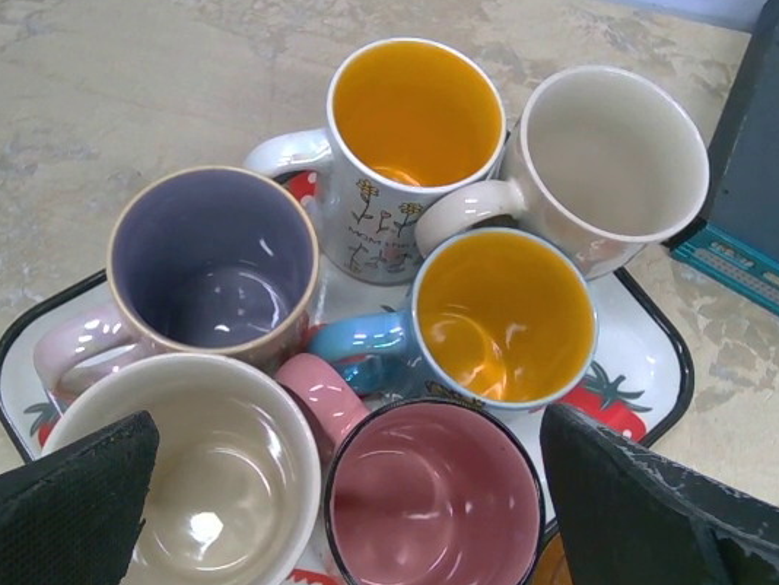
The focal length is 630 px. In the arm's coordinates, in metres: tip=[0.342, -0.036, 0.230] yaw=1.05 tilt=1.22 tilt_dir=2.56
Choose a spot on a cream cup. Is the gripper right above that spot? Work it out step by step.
Cream cup: pixel (204, 489)
Going straight down, the gripper lands at: (325, 467)
Offset right in the image: about -0.053 m
Offset up in the image: about 0.004 m
Image right, in the arm's axes = (cos(yaw), sin(yaw)) = (cos(1.05), sin(1.05)) = (0.498, 0.867)
Image up, in the arm's axes = (-sin(yaw), cos(yaw)) = (-0.867, 0.498)
Move = offset right * image right + offset up * image up = -0.053 * (0.498, 0.867) + 0.004 * (-0.867, 0.498) = (-0.030, -0.044) m
New position = tip + move = (0.342, -0.036) + (-0.030, -0.044) = (0.312, -0.080) m
Length of the move = sqrt((-0.030)^2 + (-0.044)^2) = 0.053 m
Lined up (within 0.02 m)? 0.053 >= 0.02, so no
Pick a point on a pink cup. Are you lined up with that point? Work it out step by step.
Pink cup: pixel (432, 511)
Going straight down, the gripper lands at: (325, 467)
Offset right in the image: about 0.067 m
Offset up in the image: about -0.006 m
Image right, in the arm's axes = (cos(yaw), sin(yaw)) = (cos(1.05), sin(1.05)) = (0.498, 0.867)
Image up, in the arm's axes = (-sin(yaw), cos(yaw)) = (-0.867, 0.498)
Move = offset right * image right + offset up * image up = 0.067 * (0.498, 0.867) + (-0.006) * (-0.867, 0.498) = (0.039, 0.055) m
New position = tip + move = (0.342, -0.036) + (0.039, 0.055) = (0.381, 0.019) m
Length of the move = sqrt(0.039^2 + 0.055^2) = 0.067 m
Lined up (within 0.02 m)? 0.067 >= 0.02, so no
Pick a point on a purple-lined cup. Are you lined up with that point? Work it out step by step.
Purple-lined cup: pixel (210, 263)
Going straight down, the gripper lands at: (325, 467)
Offset right in the image: about -0.059 m
Offset up in the image: about 0.122 m
Image right, in the arm's axes = (cos(yaw), sin(yaw)) = (cos(1.05), sin(1.05)) = (0.498, 0.867)
Image up, in the arm's axes = (-sin(yaw), cos(yaw)) = (-0.867, 0.498)
Move = offset right * image right + offset up * image up = -0.059 * (0.498, 0.867) + 0.122 * (-0.867, 0.498) = (-0.135, 0.010) m
New position = tip + move = (0.342, -0.036) + (-0.135, 0.010) = (0.207, -0.026) m
Length of the move = sqrt((-0.135)^2 + 0.010^2) = 0.135 m
Lined up (within 0.02 m)? 0.135 >= 0.02, so no
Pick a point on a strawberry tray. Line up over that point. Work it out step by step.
Strawberry tray: pixel (651, 339)
Going straight down, the gripper lands at: (325, 467)
Offset right in the image: about 0.217 m
Offset up in the image: about 0.104 m
Image right, in the arm's axes = (cos(yaw), sin(yaw)) = (cos(1.05), sin(1.05)) = (0.498, 0.867)
Image up, in the arm's axes = (-sin(yaw), cos(yaw)) = (-0.867, 0.498)
Move = offset right * image right + offset up * image up = 0.217 * (0.498, 0.867) + 0.104 * (-0.867, 0.498) = (0.018, 0.240) m
New position = tip + move = (0.342, -0.036) + (0.018, 0.240) = (0.360, 0.204) m
Length of the move = sqrt(0.018^2 + 0.240^2) = 0.241 m
Lined up to begin with (within 0.02 m)? 0.241 >= 0.02, so no
